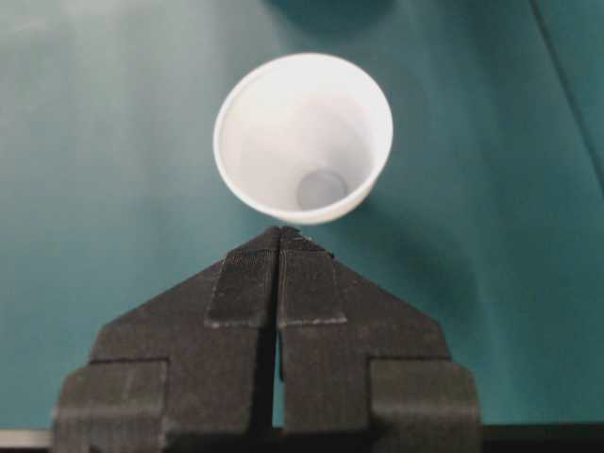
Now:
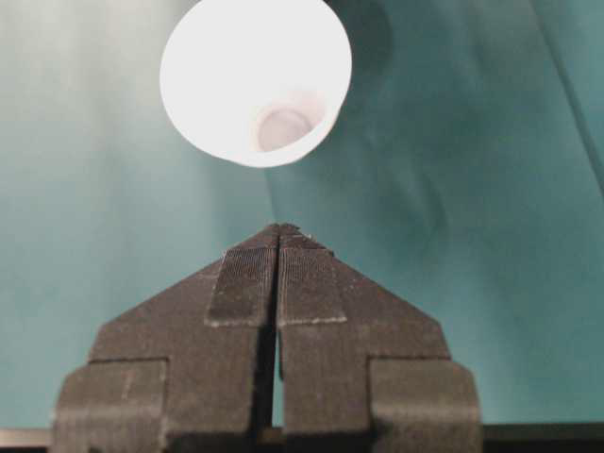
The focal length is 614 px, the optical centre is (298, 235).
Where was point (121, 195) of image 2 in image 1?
[161, 245]
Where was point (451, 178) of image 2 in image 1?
[483, 246]
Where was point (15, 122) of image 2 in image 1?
[66, 170]
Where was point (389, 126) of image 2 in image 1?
[423, 193]
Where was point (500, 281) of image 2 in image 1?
[529, 349]
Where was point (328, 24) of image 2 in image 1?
[373, 95]
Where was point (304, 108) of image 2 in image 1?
[342, 171]
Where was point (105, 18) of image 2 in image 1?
[157, 78]
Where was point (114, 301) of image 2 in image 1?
hidden
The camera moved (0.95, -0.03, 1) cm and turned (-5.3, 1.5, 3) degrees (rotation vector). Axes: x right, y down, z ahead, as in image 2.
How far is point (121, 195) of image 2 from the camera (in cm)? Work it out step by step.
Same point in image 1: (161, 245)
Lens distortion: small
Corrected for the turn = (161, 245) rotated by (5.3, -1.5, -3) degrees = (143, 196)
Parallax in x = 143 - 121 = 22 px
Pixels from centre = 143 - 298 = -155 px
Depth = (focal length * move right - pixels from centre * move ahead) / parallax = (614 * 0.95 - (-155) * 1) / 22 = (583.3 - (-155)) / 22 = 738.3 / 22 = 33.6 cm
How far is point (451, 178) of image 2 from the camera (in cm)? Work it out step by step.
Same point in image 1: (483, 246)
Lens distortion: small
Corrected for the turn = (483, 246) rotated by (5.3, -1.5, -3) degrees = (465, 180)
Parallax in x = 465 - 451 = 14 px
Pixels from centre = 465 - 298 = 167 px
Depth = (focal length * move right - pixels from centre * move ahead) / parallax = (614 * 0.95 - 167 * 1) / 14 = (583.3 - 167) / 14 = 416.3 / 14 = 29.7 cm
